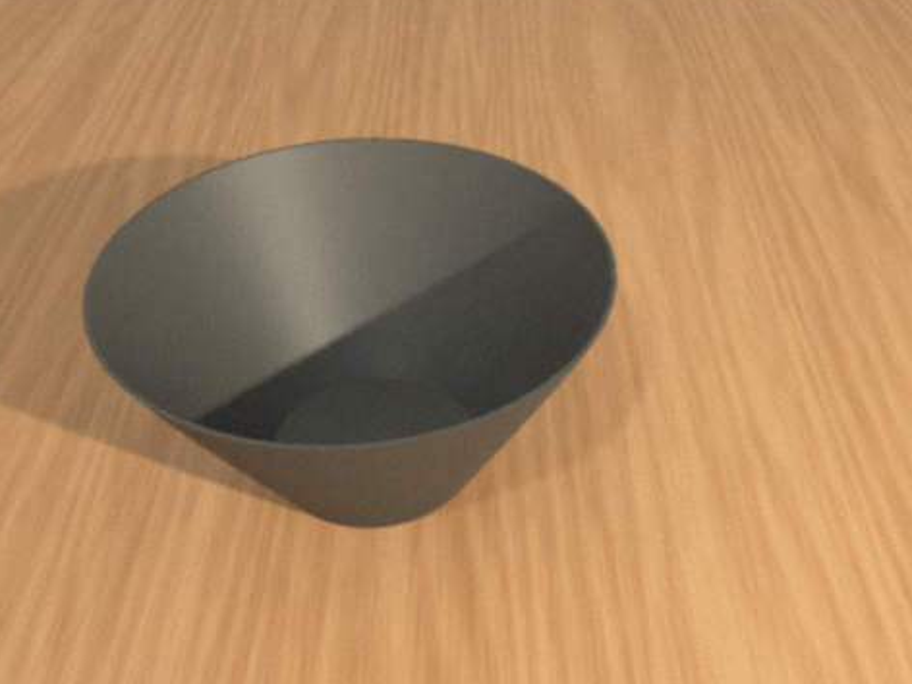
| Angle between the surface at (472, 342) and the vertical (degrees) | 29 |
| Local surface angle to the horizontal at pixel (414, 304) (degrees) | 61 |
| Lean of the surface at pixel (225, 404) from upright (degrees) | 29 |
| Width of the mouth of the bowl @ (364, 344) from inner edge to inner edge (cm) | 11.5 |
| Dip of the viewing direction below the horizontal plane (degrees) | 39 |
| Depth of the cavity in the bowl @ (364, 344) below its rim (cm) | 5.7 |
